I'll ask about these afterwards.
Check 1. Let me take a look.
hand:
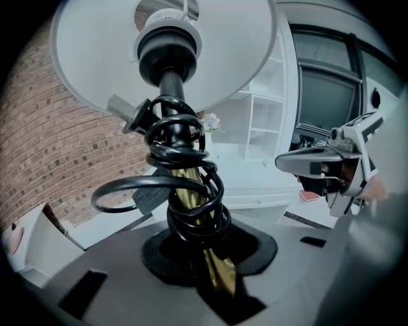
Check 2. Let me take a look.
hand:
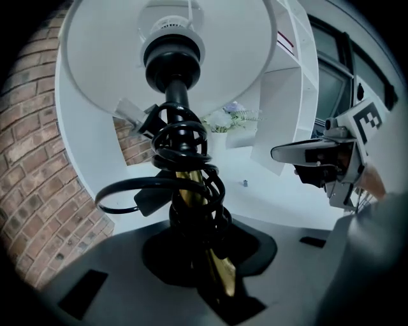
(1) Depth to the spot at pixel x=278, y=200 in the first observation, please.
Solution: 49 centimeters
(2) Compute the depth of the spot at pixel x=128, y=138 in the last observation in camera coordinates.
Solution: 43 centimeters
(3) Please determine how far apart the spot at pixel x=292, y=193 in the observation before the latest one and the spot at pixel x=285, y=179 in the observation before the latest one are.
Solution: 9 centimeters
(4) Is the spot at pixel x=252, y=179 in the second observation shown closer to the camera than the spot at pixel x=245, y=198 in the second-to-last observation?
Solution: yes
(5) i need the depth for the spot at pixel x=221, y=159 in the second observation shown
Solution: 34 centimeters
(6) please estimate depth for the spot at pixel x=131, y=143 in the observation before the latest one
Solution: 73 centimeters
